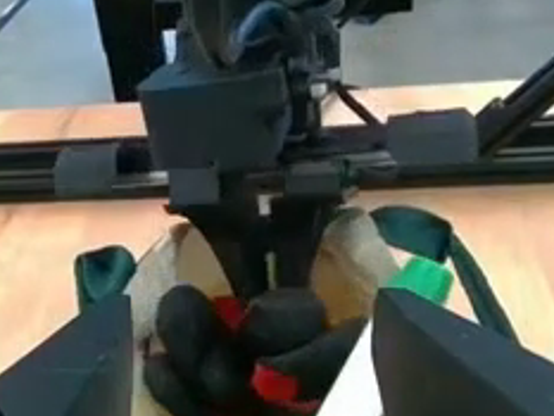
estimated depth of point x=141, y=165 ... 0.35 metres
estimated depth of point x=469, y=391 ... 0.08 metres
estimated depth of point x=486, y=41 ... 2.90 metres
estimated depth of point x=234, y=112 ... 0.27 metres
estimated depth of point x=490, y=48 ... 2.84 metres
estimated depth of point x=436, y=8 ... 3.19 metres
